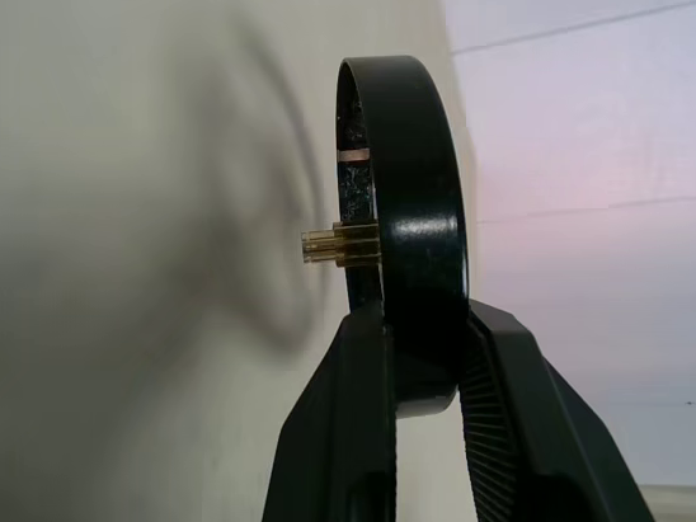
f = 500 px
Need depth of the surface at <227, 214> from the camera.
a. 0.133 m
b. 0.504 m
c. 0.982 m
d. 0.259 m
a
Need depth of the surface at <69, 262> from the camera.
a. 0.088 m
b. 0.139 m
a
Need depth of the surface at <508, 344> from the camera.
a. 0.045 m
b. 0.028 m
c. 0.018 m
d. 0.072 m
d
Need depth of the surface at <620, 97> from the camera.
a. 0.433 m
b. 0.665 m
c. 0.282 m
b
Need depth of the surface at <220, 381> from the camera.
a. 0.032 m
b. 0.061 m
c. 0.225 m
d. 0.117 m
d
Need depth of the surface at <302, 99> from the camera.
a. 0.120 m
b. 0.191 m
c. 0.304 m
b
